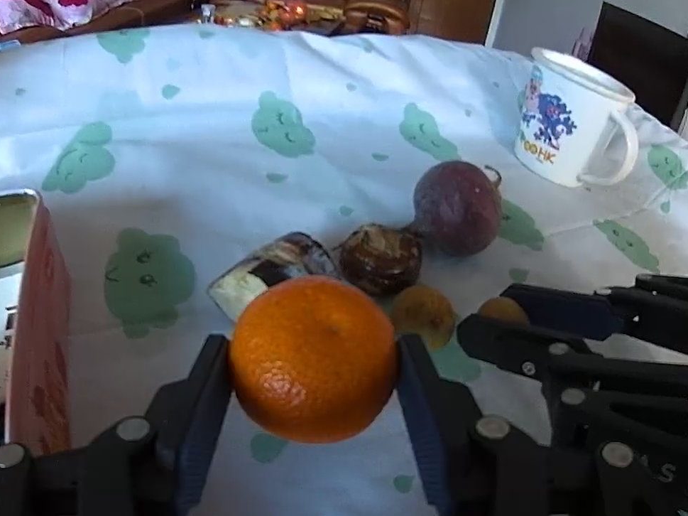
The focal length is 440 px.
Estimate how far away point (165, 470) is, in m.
0.069
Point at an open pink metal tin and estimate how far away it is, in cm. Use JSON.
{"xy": [42, 291], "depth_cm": 13.7}
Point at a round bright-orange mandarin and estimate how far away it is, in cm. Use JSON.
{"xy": [314, 359], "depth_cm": 9.9}
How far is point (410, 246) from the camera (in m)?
0.201
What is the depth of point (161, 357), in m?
0.161
